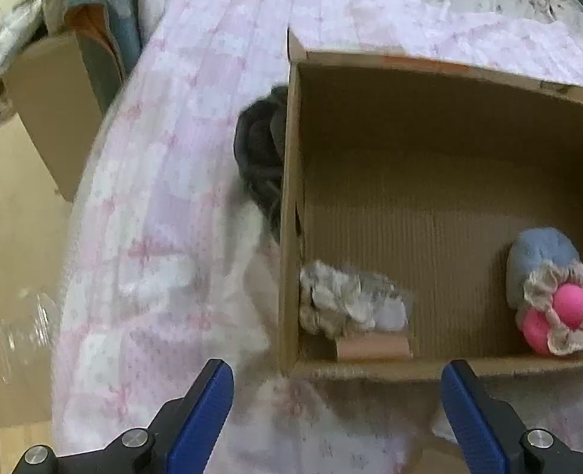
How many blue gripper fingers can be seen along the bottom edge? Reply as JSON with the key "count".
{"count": 2}

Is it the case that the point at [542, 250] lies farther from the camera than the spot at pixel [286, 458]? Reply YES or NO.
YES

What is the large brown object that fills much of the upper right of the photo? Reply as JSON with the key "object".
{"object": "open cardboard box"}

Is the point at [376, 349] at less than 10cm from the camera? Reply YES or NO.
NO

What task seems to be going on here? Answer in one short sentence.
The gripper seems to be putting small items into a box or taking them out.

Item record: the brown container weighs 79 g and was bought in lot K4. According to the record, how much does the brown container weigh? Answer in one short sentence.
The brown container weighs 79 g.

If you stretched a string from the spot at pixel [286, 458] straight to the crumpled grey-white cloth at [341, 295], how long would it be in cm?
11.3cm

